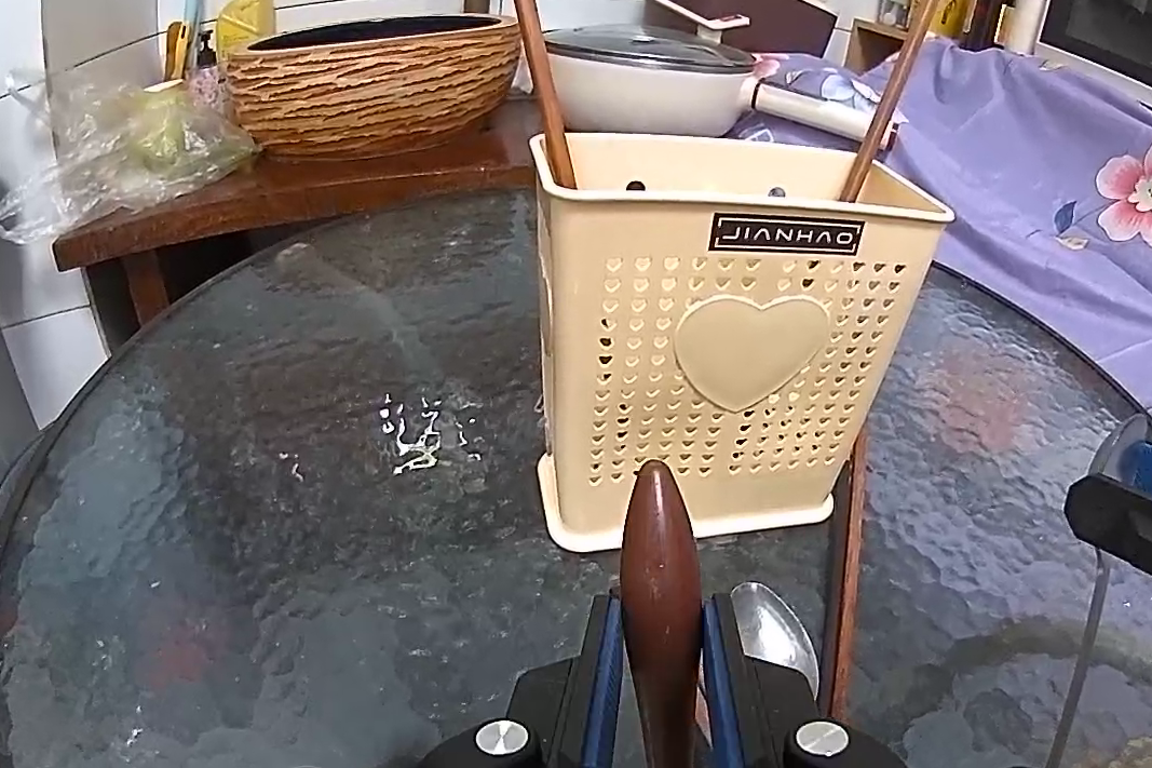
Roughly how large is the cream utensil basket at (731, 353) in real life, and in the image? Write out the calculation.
Physical size ≈ 16.7 cm
Edges: (742, 141), (748, 529)
Size in pixels = √((748 − 742)² + (529 − 141)²) = 388 px
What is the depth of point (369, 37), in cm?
78.9
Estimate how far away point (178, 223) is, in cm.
54.0
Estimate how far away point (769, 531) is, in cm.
30.0
